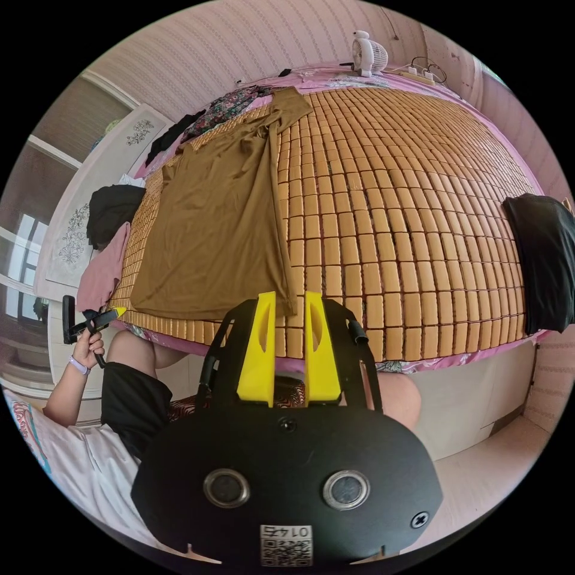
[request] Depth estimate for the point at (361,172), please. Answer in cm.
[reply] It's 24.8 cm away.
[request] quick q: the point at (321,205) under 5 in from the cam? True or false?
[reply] false
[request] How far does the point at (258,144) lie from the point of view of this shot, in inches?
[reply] 13.9 in from the camera.
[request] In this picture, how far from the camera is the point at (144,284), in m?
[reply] Somewhere near 0.408 m.
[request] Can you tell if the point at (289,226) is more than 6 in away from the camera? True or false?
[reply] true
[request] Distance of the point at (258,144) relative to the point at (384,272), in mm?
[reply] It's about 458 mm.
